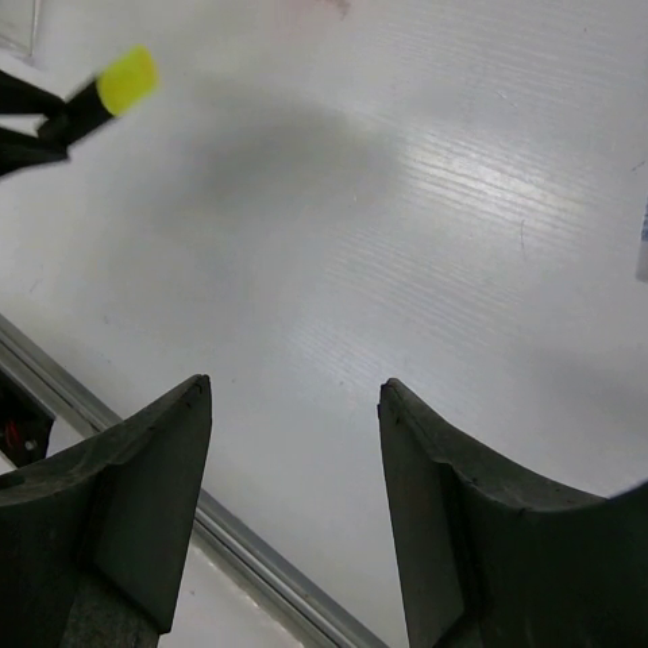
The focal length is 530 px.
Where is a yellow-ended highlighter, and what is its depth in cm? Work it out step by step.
Pixel: (130, 80)
Endpoints: (87, 85), (112, 119)
Apparent span = sqrt((112 - 87)^2 + (119 - 85)^2) = 42 px
Real span ≈ 2.3 cm
Depth = focal length * real span / apparent span = 530 * 2.3 / 42 = 29.0 cm
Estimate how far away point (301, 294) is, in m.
0.369
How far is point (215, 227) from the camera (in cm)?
40.7
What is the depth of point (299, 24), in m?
0.343
